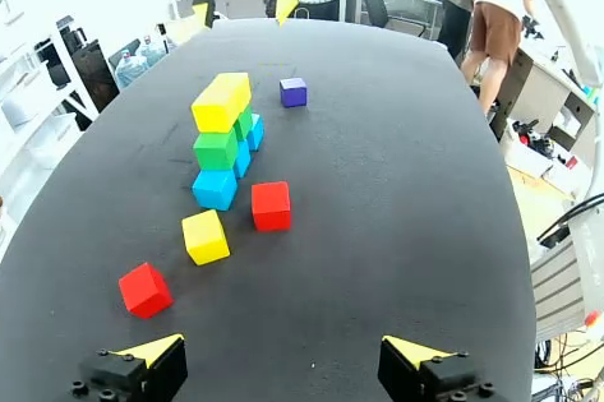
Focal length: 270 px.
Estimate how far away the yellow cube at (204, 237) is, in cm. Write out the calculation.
Actual span ≈ 4.1 cm
Opposite edges: (196, 214), (212, 260)
Apparent span = √((212 − 196)² + (260 − 214)²) = 49 px
Depth = focal length × actual span / apparent span = 270 × 4.1 / 49 = 22.6 cm
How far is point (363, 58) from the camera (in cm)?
41.7
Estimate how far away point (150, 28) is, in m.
1.57
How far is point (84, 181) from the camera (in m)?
0.29
